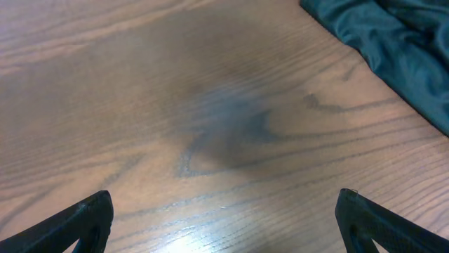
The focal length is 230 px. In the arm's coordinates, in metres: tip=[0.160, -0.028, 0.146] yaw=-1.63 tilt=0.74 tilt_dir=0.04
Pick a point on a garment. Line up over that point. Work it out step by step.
Garment: at (395, 29)
Going straight down, the gripper lands at: (235, 203)
Error right in the image ≈ 0.187 m
Error up in the image ≈ 0.191 m
Image right, in the arm's axes = (cos(yaw), sin(yaw)) = (cos(-1.63), sin(-1.63)) = (-0.059, -0.998)
Image up, in the arm's axes = (-sin(yaw), cos(yaw)) = (0.998, -0.059)
Move = error right × image right + error up × image up = 0.187 × (-0.059, -0.998) + 0.191 × (0.998, -0.059) = (0.180, -0.198) m
Goal = tip + move = (0.160, -0.028) + (0.180, -0.198) = (0.340, -0.226) m
Length of the move = √(0.180² + (-0.198)²) = 0.268 m
Lined up before the move (within 0.02 m)? 0.268 ≥ 0.02, so no
